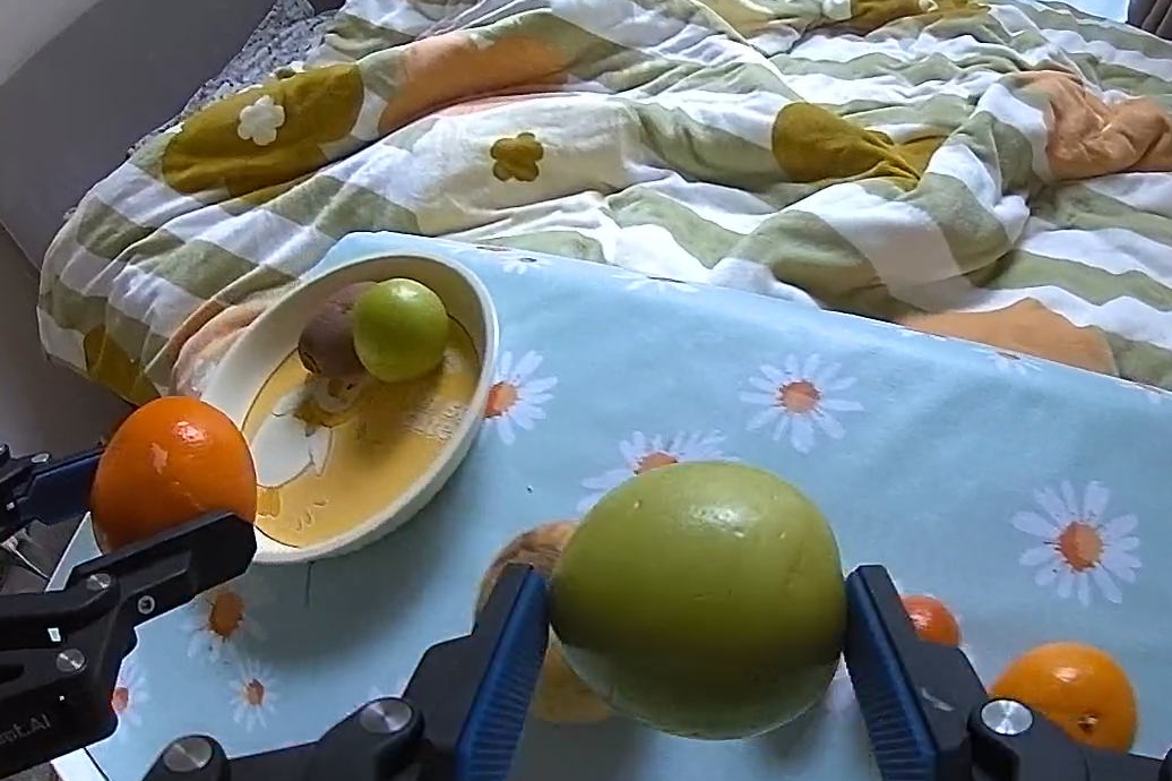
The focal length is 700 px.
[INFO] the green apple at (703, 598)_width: 50 mm.
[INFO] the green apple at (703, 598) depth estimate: 104 mm.
